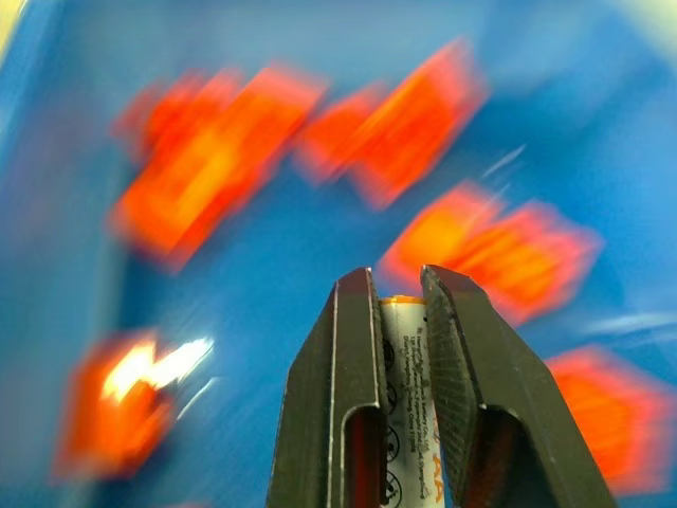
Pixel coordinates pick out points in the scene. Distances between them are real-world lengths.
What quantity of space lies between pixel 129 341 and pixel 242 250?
0.163 ft

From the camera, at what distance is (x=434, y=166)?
18.1 centimetres

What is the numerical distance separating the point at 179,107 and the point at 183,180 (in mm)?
35

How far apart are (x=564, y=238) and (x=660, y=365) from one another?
0.054 metres

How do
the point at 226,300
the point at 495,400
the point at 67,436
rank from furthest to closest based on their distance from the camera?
the point at 226,300, the point at 67,436, the point at 495,400

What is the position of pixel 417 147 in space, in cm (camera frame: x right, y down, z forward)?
(3.7, -4.6, 18.3)

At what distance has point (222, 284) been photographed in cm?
15.1

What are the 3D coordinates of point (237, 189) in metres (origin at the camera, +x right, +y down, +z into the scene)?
(-0.038, -0.025, 0.166)

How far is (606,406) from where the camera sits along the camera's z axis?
128mm

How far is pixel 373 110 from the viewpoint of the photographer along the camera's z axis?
0.185m

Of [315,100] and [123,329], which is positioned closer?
[123,329]

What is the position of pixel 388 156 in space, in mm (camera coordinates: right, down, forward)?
(24, -42, 179)

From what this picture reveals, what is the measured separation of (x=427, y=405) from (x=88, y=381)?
0.103 m

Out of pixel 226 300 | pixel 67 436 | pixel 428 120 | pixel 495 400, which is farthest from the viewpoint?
pixel 428 120

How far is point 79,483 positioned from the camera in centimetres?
11.3

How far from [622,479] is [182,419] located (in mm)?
128

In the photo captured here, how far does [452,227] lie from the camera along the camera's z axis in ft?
0.533

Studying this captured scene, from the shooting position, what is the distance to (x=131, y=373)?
0.426 feet

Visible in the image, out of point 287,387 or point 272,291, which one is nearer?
point 287,387

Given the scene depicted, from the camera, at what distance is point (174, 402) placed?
0.127 m

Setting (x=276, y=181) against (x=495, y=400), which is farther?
(x=276, y=181)

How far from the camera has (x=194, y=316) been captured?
14.4 centimetres

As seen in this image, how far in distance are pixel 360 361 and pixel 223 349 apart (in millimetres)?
87
